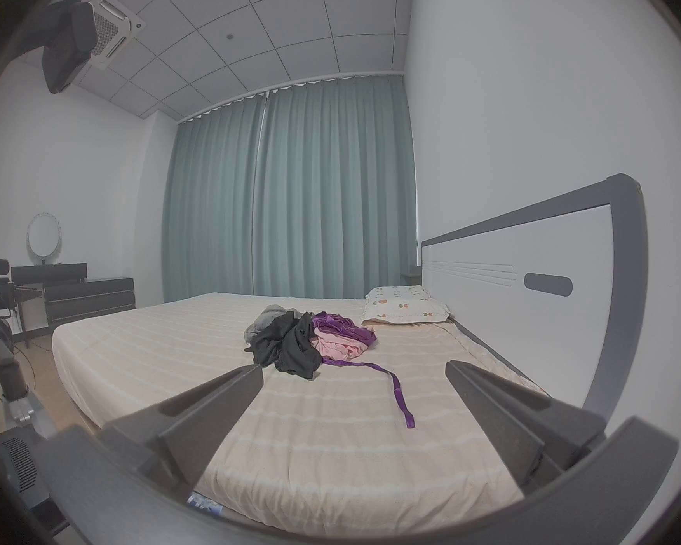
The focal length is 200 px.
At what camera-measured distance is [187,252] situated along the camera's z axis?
2.22 metres

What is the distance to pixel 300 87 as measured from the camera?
1867 mm

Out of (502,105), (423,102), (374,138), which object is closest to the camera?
(502,105)

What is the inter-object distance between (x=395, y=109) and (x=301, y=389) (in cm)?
247.6

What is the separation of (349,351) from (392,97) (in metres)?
2.48

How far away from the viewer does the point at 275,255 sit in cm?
203.8

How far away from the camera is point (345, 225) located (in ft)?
6.28

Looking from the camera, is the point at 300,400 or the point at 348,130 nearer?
the point at 300,400

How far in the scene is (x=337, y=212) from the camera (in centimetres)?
191.0

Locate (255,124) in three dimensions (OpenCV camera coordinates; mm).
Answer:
(-1048, -1763, 1976)

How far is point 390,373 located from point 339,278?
1459mm

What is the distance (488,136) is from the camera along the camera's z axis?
1.657 ft

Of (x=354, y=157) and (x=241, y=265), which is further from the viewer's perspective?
(x=241, y=265)

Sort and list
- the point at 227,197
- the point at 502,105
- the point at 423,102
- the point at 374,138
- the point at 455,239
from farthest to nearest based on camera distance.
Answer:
the point at 227,197 → the point at 374,138 → the point at 423,102 → the point at 455,239 → the point at 502,105

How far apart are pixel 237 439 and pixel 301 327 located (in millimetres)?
457

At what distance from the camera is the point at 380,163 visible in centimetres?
181.4

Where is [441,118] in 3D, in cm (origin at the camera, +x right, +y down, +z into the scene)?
(58.5, -90.2, 91.1)

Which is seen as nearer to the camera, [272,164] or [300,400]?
[300,400]

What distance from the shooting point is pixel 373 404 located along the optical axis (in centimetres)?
40.2

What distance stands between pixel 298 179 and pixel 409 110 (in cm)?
140.6

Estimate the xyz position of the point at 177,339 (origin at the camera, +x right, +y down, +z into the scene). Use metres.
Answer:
(-0.684, 0.283, 0.689)

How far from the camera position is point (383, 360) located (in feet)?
1.99

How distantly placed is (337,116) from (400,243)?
1530mm
